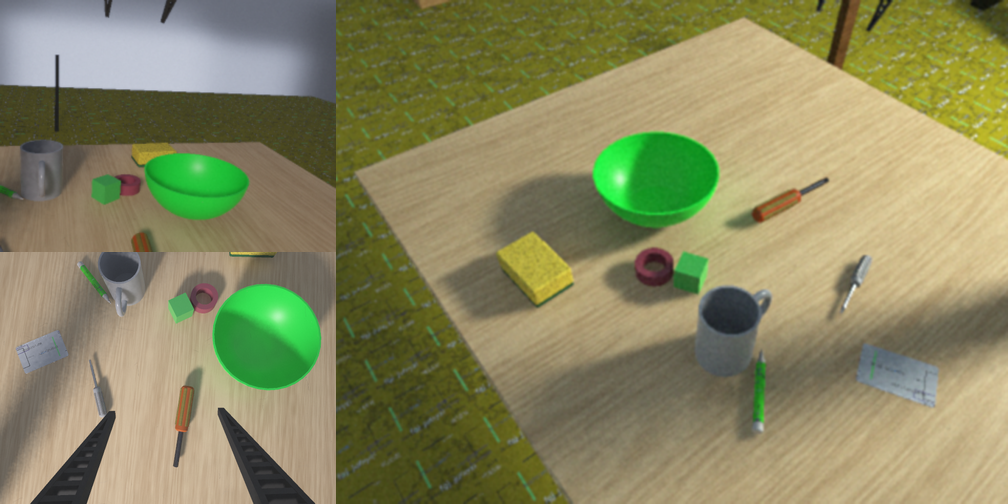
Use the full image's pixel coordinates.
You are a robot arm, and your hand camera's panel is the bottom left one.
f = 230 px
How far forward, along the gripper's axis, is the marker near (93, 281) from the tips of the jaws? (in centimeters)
The forward distance from the fingertips along the gripper's axis to the marker near (93, 281) is 36.4cm.
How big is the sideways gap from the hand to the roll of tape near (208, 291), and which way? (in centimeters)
The left/right displacement of the roll of tape near (208, 291) relative to the tool tip is 8.3cm to the right.
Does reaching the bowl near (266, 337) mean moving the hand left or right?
To bring the tool in line with the bowl near (266, 337), nudge it right.
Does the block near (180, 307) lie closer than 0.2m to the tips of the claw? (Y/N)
N
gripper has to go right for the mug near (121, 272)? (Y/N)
N
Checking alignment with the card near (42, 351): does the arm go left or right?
With respect to the fingers, the card near (42, 351) is located on the left.
